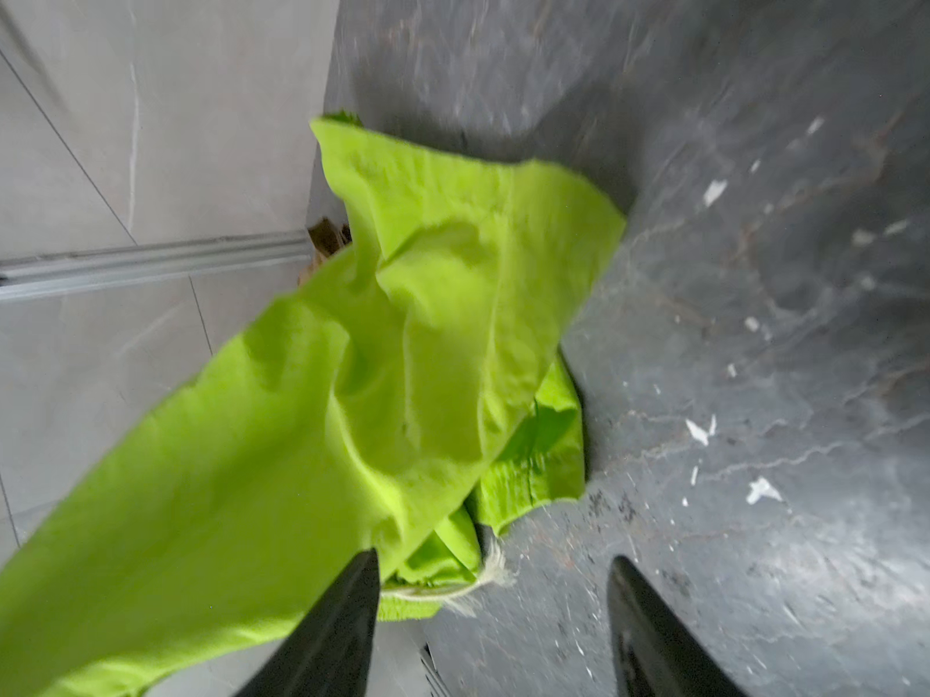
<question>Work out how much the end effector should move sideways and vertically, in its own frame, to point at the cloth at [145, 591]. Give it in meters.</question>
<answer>Left: 0.172 m; down: 0.102 m.</answer>
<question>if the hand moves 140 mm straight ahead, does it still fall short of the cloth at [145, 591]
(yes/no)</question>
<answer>No.</answer>
